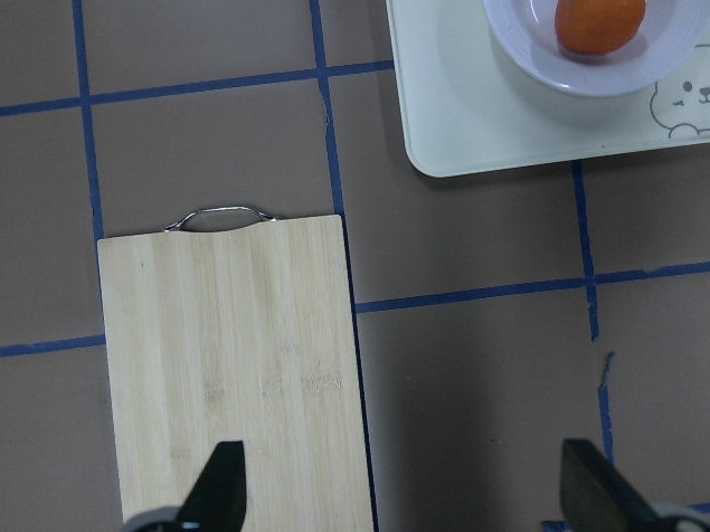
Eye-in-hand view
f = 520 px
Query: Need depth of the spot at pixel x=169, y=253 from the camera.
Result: about 51.0 centimeters
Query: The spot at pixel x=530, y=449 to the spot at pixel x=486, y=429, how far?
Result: about 4.7 centimeters
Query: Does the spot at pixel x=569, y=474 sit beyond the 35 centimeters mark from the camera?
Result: no
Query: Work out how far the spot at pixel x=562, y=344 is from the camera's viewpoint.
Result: about 50.8 centimeters
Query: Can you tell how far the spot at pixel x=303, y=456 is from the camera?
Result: about 49.9 centimeters
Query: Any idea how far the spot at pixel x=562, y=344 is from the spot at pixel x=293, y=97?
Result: about 36.2 centimeters
